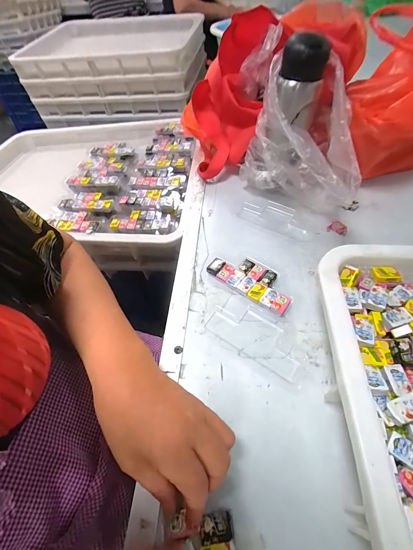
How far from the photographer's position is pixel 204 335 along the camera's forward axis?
31.6cm

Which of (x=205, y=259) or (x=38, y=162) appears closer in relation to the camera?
(x=205, y=259)

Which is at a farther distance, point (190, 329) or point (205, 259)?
point (205, 259)

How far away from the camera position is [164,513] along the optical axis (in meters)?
0.208

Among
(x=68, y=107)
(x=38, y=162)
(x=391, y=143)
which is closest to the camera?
(x=391, y=143)

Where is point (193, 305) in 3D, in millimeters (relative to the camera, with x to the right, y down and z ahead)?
(-17, 40, 342)

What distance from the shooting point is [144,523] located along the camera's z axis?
21.5cm

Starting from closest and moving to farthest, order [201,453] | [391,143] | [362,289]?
[201,453] < [362,289] < [391,143]

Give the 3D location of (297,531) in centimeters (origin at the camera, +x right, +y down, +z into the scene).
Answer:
(7.4, 20.8, 21.1)

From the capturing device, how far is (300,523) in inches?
8.40

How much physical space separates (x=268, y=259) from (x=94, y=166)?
52.7 cm

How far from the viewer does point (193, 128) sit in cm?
51.4

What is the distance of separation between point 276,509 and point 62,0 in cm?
246.2

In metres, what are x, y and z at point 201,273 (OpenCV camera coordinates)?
(-0.008, -0.002, 0.373)

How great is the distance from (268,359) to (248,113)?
0.410 m

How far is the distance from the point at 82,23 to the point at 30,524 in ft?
5.059

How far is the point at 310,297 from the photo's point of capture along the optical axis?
0.343 metres

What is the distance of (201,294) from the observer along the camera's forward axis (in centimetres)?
35.2

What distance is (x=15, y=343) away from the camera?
0.600 feet

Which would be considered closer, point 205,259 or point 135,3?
point 205,259

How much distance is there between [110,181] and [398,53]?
0.606 meters

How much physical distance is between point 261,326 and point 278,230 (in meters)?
0.169

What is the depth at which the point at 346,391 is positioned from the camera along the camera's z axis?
0.212 meters
